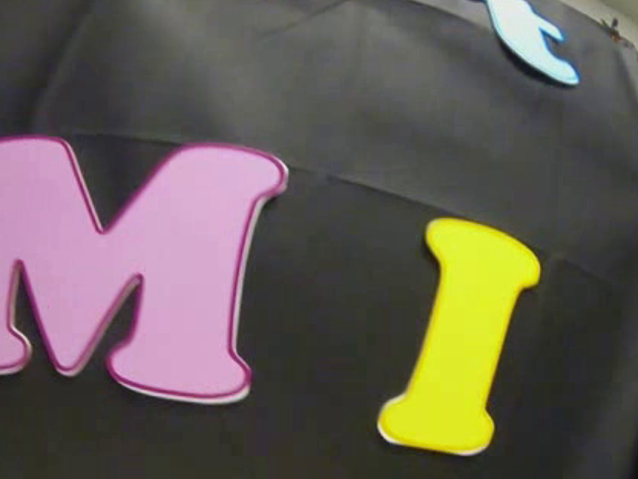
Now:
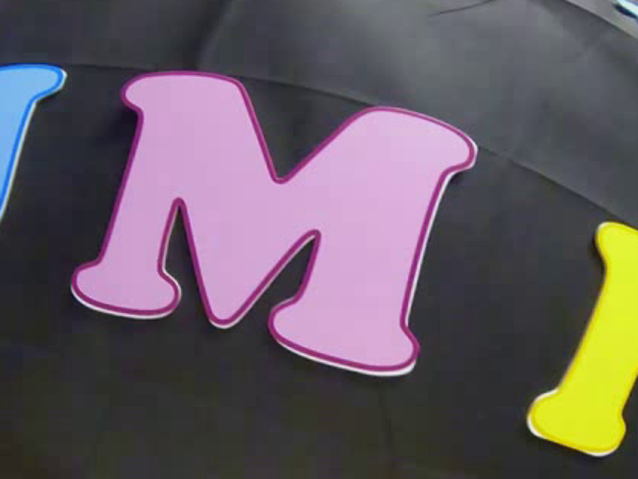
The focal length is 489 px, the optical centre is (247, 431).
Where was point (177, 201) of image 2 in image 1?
[17, 262]
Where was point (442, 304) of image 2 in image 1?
[273, 326]
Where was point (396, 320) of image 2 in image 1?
[224, 348]
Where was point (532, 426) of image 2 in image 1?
[386, 433]
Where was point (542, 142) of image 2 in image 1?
[362, 152]
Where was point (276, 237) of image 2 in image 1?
[105, 285]
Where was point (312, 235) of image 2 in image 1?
[136, 279]
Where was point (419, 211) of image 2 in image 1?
[233, 242]
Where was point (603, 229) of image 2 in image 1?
[434, 228]
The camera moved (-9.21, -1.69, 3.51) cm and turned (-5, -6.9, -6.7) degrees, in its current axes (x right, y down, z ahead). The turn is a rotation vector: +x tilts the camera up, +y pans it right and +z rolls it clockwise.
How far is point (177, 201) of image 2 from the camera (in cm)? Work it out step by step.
Same point in image 1: (17, 262)
Lens distortion: too large to triangulate
Estimated depth ≈ 41.8 cm
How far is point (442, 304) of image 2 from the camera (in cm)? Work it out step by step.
Same point in image 1: (273, 326)
Lens distortion: too large to triangulate
Estimated depth ≈ 43.3 cm
